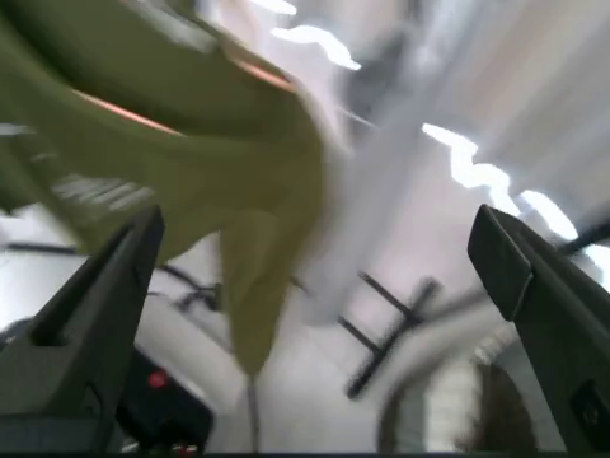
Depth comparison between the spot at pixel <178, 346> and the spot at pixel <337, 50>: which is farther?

The spot at pixel <337, 50>

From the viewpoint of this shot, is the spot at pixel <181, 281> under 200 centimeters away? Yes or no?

Yes

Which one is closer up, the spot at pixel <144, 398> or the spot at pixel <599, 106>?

The spot at pixel <144, 398>

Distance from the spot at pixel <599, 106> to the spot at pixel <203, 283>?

111.1 centimeters

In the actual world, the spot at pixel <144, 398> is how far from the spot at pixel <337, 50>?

130.3 centimeters

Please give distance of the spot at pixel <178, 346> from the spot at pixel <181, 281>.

32.2 centimeters

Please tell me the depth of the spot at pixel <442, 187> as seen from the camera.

137.1 centimeters

